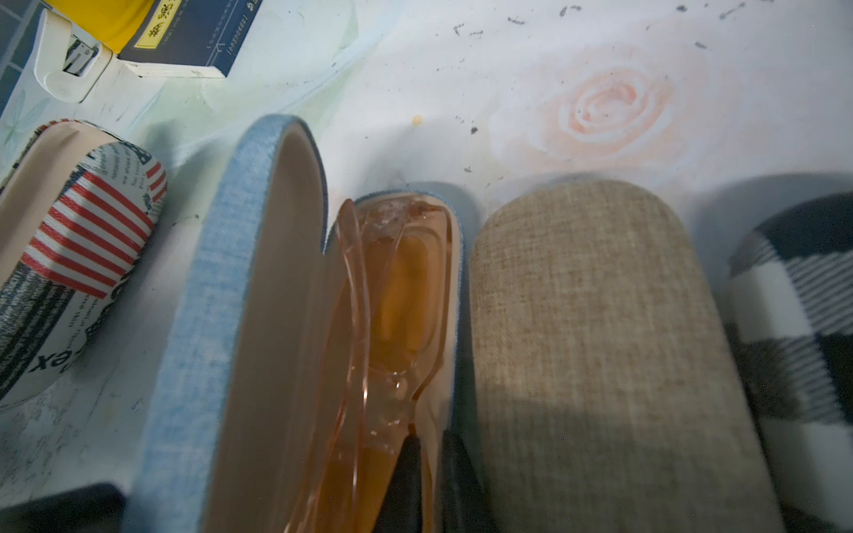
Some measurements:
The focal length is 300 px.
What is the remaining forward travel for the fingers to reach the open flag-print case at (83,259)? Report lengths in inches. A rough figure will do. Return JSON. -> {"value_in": 3}
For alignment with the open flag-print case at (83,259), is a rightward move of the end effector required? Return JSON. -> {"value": false}
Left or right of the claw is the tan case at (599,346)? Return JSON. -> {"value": "right"}
